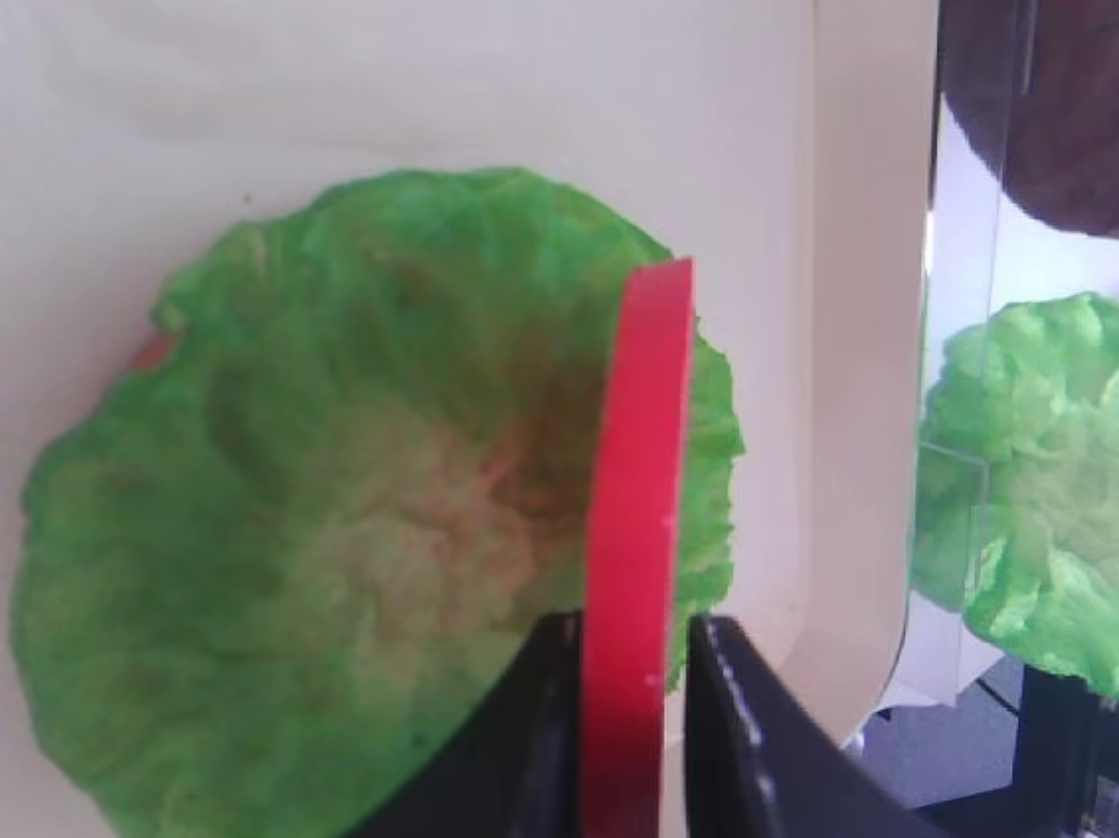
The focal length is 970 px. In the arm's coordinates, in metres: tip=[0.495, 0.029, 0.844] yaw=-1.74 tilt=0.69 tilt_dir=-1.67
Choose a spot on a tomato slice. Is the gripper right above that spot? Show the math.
Tomato slice: at (637, 595)
Where the gripper would land: (459, 537)
Offset right in the image ≈ -0.017 m, ignoring height (the point only appears right of the landing spot because of the viewpoint)
Offset up in the image ≈ 0.021 m, ignoring height (the point only appears below the landing spot because of the viewpoint)
Image right, in the arm's axes = (cos(yaw), sin(yaw)) = (cos(-1.74), sin(-1.74)) = (-0.168, -0.986)
Image up, in the arm's axes = (-sin(yaw), cos(yaw)) = (0.986, -0.168)
Move = offset right × image right + offset up × image up = -0.017 × (-0.168, -0.986) + 0.021 × (0.986, -0.168) = (0.024, 0.013) m
New position = tip + move = (0.495, 0.029) + (0.024, 0.013) = (0.519, 0.042) m
Distance to move = √(0.024² + 0.013²) = 0.027 m
Lined up (within 0.02 m)? 0.027 ≥ 0.02, so no
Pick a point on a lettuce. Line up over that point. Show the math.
Lettuce: at (339, 574)
Where the gripper would land: (459, 537)
Offset right in the image ≈ -0.019 m
Offset up in the image ≈ 0.000 m
Image right, in the arm's axes = (cos(yaw), sin(yaw)) = (cos(-1.74), sin(-1.74)) = (-0.168, -0.986)
Image up, in the arm's axes = (-sin(yaw), cos(yaw)) = (0.986, -0.168)
Move = offset right × image right + offset up × image up = -0.019 × (-0.168, -0.986) + 0.000 × (0.986, -0.168) = (0.003, 0.019) m
New position = tip + move = (0.495, 0.029) + (0.003, 0.019) = (0.498, 0.048) m
Distance to move = √(0.003² + 0.019²) = 0.019 m
Lined up before moving (within 0.02 m)? 0.019 < 0.02, so yes
